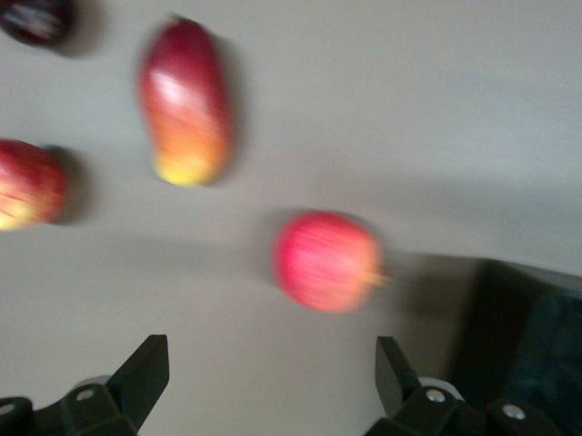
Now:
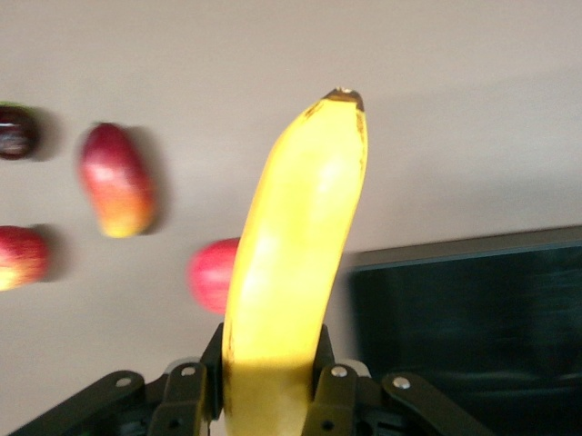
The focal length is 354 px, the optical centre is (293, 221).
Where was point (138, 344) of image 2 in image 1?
[168, 319]
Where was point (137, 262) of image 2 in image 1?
[186, 219]
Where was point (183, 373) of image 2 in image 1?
on the gripper
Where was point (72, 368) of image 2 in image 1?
[76, 333]
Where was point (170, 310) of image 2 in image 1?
[218, 285]
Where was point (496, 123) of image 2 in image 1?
out of view
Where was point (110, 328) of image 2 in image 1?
[134, 294]
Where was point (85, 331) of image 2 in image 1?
[100, 292]
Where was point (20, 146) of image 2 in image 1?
[49, 28]
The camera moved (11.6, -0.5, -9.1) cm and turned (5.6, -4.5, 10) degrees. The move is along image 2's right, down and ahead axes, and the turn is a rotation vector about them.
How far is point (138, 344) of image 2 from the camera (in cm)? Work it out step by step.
Match in image 1: (168, 319)
Lens distortion: small
Without the rotation = (168, 319) rotated by (-5.6, 4.5, -10) degrees = (217, 373)
Disparity in x = 217 - 138 = 79 px
Pixels from centre = 217 - 293 = -76 px
Depth = (focal length × move right - pixels from centre × move ahead) / disparity = (354 × 11.6 - (-76) × (-9.1)) / 79 = (4106.4 - 691.6) / 79 = 3414.8 / 79 = 43.2 cm
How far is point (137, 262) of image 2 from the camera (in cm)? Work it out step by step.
Match in image 1: (186, 219)
Lens distortion: small
Without the rotation = (186, 219) rotated by (-5.6, 4.5, -10) degrees = (219, 269)
Disparity in x = 219 - 137 = 82 px
Pixels from centre = 219 - 293 = -74 px
Depth = (focal length × move right - pixels from centre × move ahead) / disparity = (354 × 11.6 - (-74) × (-9.1)) / 82 = (4106.4 - 673.4) / 82 = 3433 / 82 = 41.9 cm
